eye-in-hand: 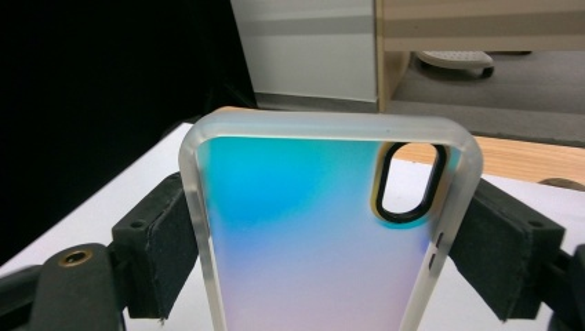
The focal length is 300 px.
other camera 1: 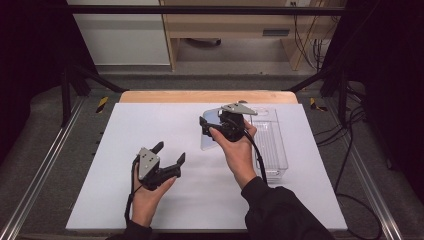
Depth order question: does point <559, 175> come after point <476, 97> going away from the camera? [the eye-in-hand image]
no
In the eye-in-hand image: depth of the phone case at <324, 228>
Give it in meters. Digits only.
0.08
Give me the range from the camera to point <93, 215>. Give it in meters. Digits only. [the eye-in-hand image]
0.40
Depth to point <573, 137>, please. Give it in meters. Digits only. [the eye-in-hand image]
1.17
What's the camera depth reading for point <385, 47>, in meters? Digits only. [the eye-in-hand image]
1.34
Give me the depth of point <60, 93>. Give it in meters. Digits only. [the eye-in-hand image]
0.95
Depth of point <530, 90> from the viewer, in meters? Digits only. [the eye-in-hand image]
1.44
